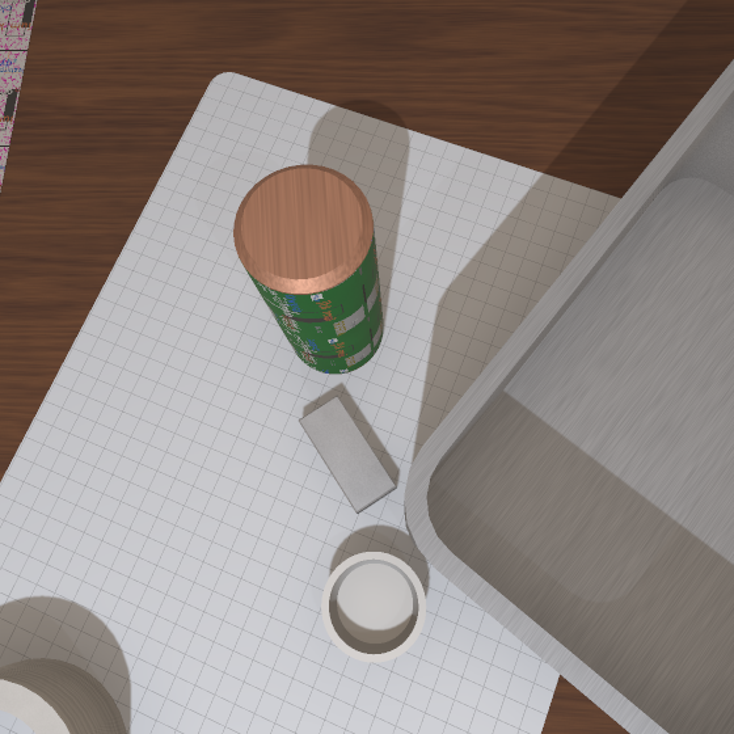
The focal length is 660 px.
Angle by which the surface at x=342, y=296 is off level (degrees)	90
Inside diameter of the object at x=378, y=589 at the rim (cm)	4.3
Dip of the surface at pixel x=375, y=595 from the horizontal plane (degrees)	0
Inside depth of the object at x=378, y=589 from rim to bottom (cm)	1.5
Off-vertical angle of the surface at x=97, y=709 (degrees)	0
